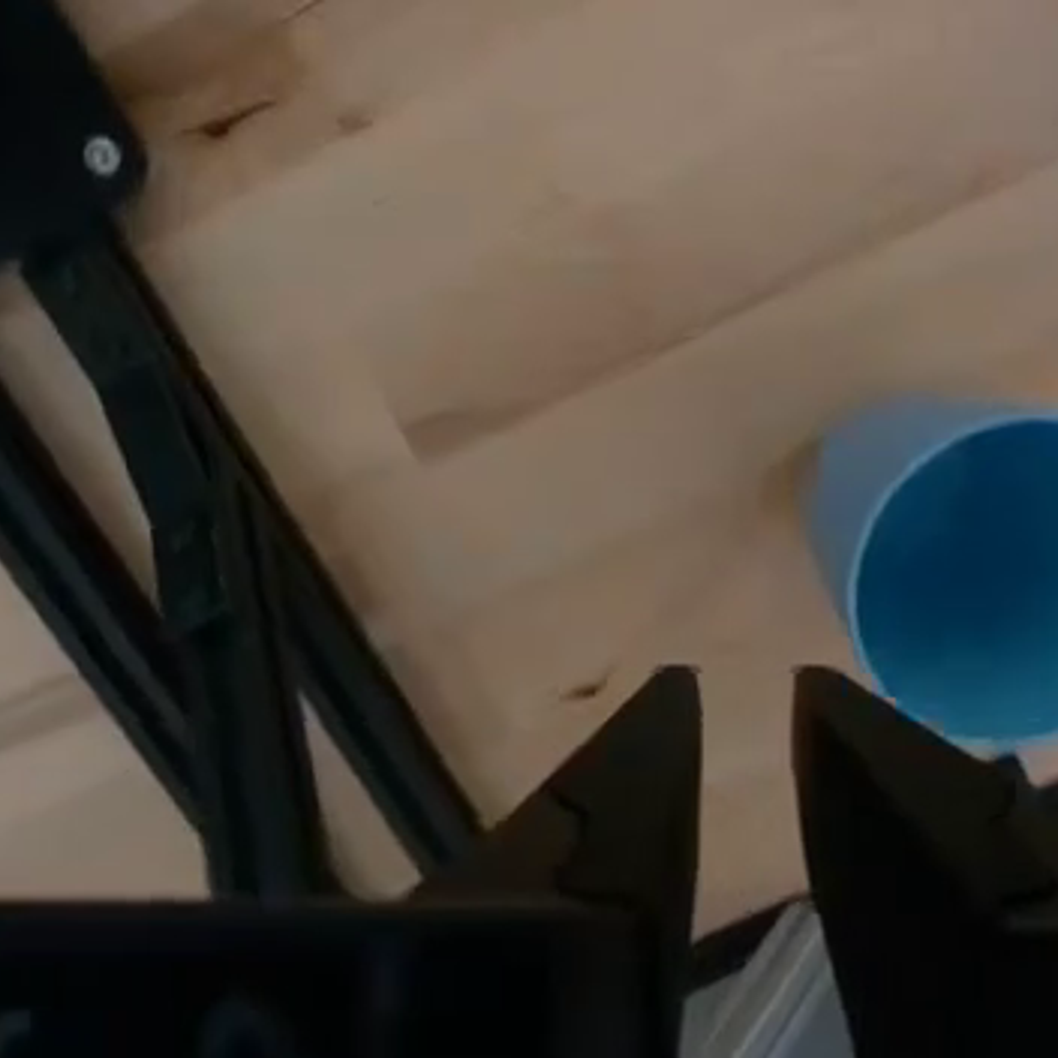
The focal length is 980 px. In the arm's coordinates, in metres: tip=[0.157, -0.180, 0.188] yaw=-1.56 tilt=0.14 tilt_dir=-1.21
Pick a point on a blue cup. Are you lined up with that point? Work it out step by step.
Blue cup: at (999, 530)
Where the gripper would land: (611, 424)
Error right in the picture ≈ 0.111 m
Error up in the picture ≈ -0.028 m
Picture right, in the arm's axes = (cos(yaw), sin(yaw)) = (cos(-1.56), sin(-1.56)) = (0.011, -1.000)
Picture up, in the arm's axes = (-sin(yaw), cos(yaw)) = (1.000, 0.011)
Move = error right × picture right + error up × picture up = 0.111 × (0.011, -1.000) + (-0.028) × (1.000, 0.011) = (-0.027, -0.111) m
New position = tip + move = (0.157, -0.180) + (-0.027, -0.111) = (0.130, -0.291) m
Distance to move = √((-0.027)² + (-0.111)²) = 0.114 m
Lined up (within 0.02 m)? 0.114 ≥ 0.02, so no
